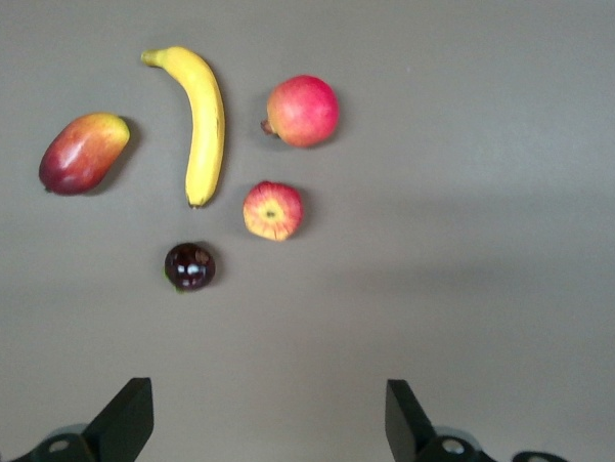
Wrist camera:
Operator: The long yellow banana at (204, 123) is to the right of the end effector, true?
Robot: nope
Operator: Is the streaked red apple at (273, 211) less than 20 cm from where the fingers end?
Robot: nope
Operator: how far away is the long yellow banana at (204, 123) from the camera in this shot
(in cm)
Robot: 45.0
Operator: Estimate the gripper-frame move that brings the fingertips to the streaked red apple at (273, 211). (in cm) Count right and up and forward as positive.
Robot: (-1.2, 8.0, 28.2)
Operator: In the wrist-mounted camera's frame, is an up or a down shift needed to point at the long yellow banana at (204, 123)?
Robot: up
